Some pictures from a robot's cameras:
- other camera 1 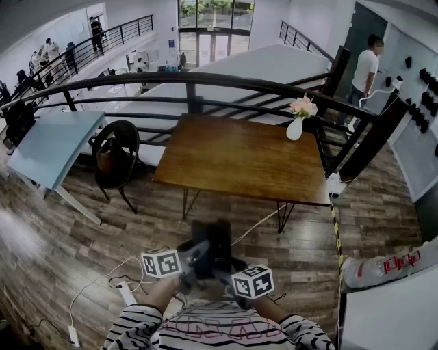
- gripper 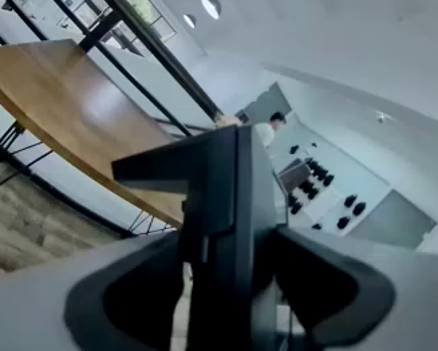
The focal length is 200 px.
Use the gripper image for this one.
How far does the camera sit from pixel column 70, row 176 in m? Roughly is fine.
1.2 m.
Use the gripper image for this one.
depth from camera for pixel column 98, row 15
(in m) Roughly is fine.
5.0 m.
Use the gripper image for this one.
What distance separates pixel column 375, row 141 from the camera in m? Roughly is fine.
3.5 m.
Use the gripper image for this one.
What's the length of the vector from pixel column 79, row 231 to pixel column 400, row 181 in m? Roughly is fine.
4.7 m.
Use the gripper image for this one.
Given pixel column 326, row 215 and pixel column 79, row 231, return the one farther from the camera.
Pixel column 326, row 215.
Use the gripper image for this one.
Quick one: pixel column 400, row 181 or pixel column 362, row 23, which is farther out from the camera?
Pixel column 400, row 181.
